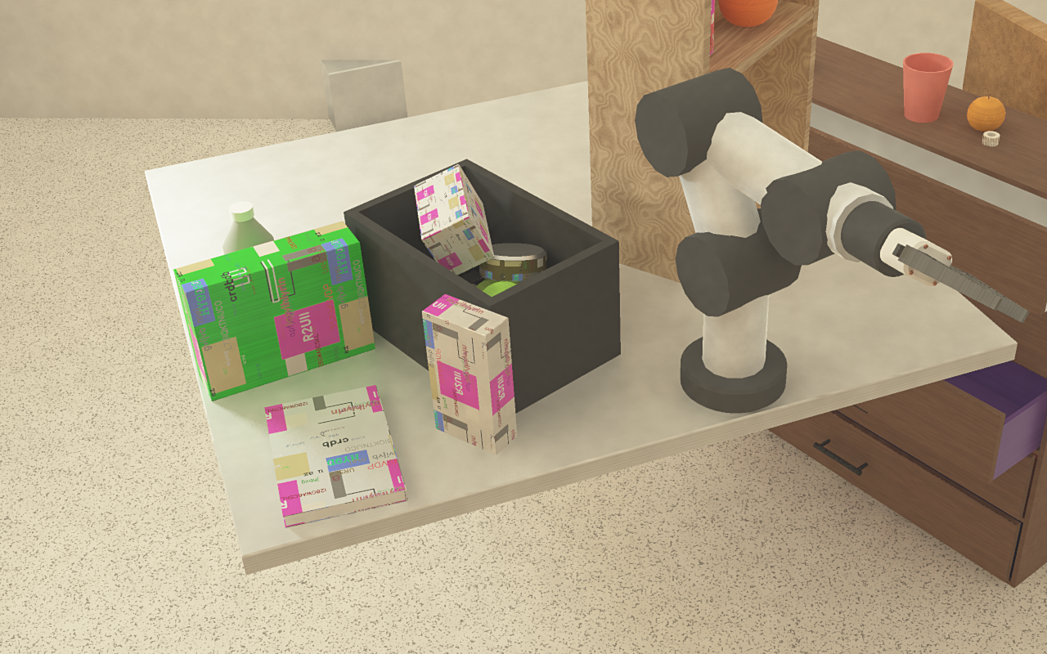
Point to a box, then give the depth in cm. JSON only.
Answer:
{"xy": [470, 373], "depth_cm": 150.7}

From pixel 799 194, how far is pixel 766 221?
0.075 meters

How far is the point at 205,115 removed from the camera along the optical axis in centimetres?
425.1

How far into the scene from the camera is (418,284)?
63.91 inches

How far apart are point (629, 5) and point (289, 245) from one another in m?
0.516

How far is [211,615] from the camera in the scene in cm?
249.9

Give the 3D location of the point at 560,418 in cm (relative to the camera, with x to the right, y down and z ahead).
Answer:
(4.5, 11.1, 160.6)

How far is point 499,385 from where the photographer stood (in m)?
1.514

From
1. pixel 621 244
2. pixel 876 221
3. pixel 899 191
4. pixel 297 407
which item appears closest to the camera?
pixel 876 221

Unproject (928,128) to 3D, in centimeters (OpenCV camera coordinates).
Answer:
(68.1, -33.3, 224.2)

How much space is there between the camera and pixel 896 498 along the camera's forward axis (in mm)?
2589

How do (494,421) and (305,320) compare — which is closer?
(494,421)

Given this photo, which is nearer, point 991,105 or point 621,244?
point 621,244

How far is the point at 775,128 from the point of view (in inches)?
78.61

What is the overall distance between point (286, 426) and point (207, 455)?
135.7 cm

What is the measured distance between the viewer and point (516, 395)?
160.6 centimetres

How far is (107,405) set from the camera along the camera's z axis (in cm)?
305.1

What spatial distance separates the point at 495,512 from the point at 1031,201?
1.170 metres
